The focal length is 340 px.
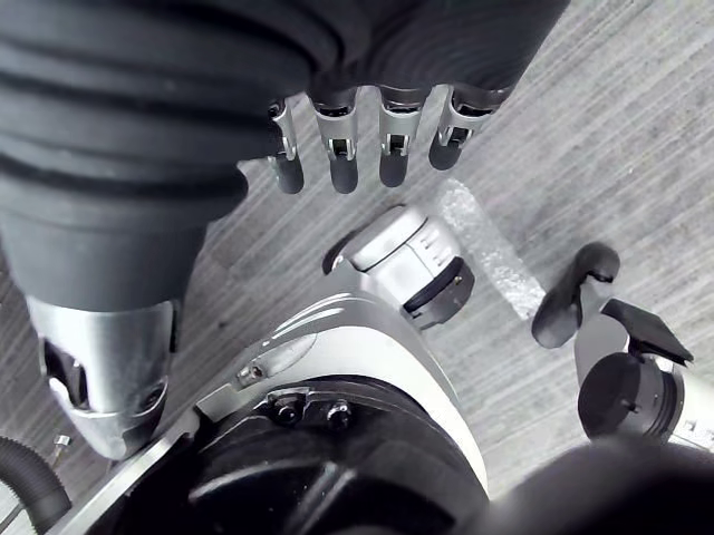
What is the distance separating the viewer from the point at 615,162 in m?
0.508

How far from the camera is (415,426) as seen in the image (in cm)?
9.7

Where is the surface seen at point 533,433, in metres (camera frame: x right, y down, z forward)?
(0.363, 0.296, 0.650)

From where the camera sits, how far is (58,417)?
2.943ft

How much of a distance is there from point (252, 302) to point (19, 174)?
26.66 inches

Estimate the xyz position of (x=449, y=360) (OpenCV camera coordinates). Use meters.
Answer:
(0.197, 0.155, 0.647)

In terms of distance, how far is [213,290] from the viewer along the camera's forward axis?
0.708m

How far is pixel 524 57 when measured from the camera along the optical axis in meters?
0.068

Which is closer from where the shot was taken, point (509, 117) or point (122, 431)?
point (122, 431)

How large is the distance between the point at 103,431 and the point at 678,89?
28.90 inches

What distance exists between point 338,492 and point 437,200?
54.9 centimetres

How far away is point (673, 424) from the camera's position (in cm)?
25.3

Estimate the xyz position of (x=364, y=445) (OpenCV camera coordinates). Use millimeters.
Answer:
(5, 44, 90)

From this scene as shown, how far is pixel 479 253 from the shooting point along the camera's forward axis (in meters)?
0.584

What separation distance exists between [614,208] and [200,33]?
0.660 metres

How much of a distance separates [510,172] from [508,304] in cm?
22.6

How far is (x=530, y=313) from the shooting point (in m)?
0.593

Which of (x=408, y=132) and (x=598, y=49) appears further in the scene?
(x=598, y=49)

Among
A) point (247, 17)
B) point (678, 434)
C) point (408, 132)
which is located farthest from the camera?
point (678, 434)

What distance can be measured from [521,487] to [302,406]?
61 mm

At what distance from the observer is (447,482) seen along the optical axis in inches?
3.49

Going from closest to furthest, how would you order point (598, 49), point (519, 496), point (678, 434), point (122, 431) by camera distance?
point (519, 496) < point (122, 431) < point (678, 434) < point (598, 49)

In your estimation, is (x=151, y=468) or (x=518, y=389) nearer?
(x=151, y=468)
